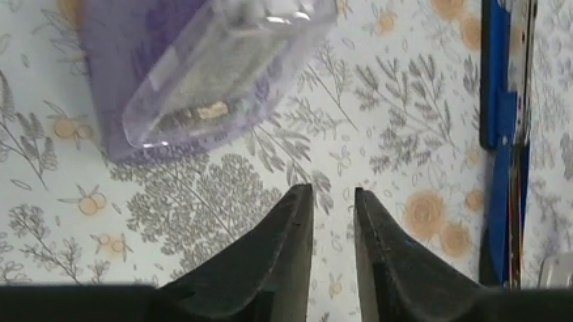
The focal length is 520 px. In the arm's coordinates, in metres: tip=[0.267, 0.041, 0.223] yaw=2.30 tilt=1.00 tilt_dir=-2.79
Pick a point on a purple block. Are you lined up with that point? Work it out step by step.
Purple block: pixel (211, 30)
Spot straight below the gripper: (175, 173)
Gap right in the image ≈ -0.030 m (measured in the arm's xy plane; from this camera angle, the point appears right of the landing spot)
Gap up in the image ≈ 0.050 m
Image right, in the arm's axes = (cos(yaw), sin(yaw)) = (cos(2.30), sin(2.30)) = (-0.666, 0.746)
Image up, in the arm's axes = (-sin(yaw), cos(yaw)) = (-0.746, -0.666)
Move = gap right * image right + gap up * image up = -0.030 * (-0.666, 0.746) + 0.050 * (-0.746, -0.666) = (-0.017, -0.056) m
Target = tip + move = (0.267, 0.041) + (-0.017, -0.056) = (0.250, -0.015) m
Length of the move = sqrt((-0.017)^2 + (-0.056)^2) = 0.059 m
Lined up (within 0.02 m)? 0.059 >= 0.02, so no
